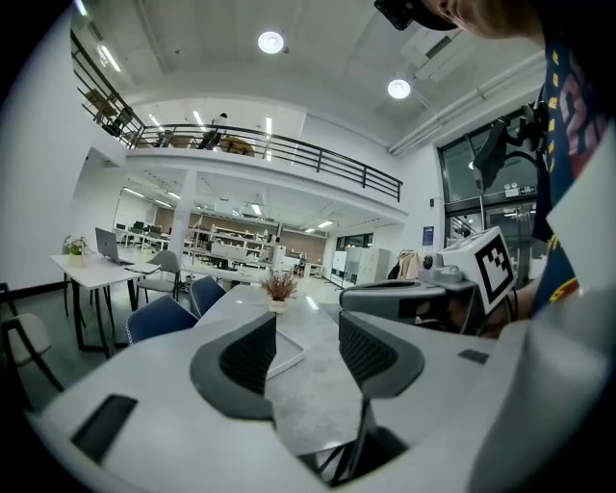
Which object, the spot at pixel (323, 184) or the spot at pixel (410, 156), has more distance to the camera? spot at pixel (410, 156)
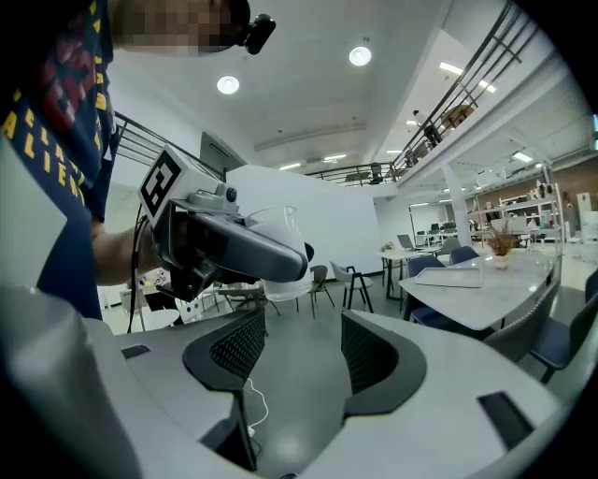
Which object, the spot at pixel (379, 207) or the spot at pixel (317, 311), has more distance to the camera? spot at pixel (379, 207)
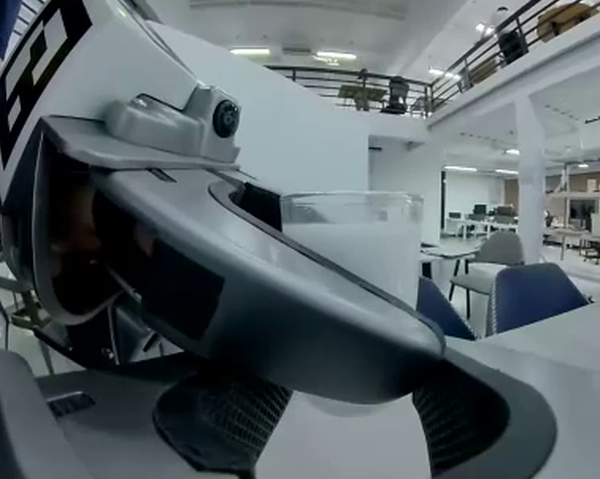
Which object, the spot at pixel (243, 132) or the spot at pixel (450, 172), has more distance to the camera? spot at pixel (450, 172)
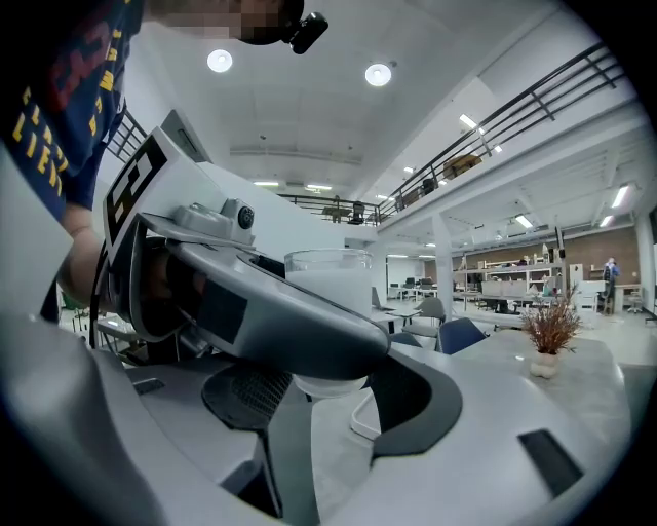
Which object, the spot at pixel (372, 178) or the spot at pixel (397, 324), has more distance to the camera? spot at pixel (372, 178)
